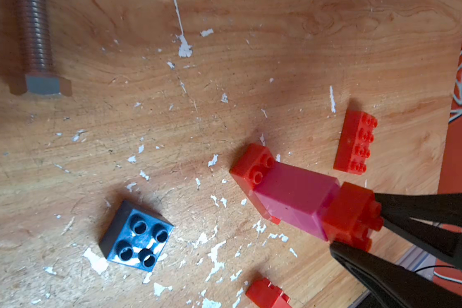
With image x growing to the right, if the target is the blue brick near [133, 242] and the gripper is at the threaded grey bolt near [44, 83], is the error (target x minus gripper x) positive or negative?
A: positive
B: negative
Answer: A: positive
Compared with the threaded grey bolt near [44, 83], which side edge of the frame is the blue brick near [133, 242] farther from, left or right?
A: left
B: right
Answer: A: left
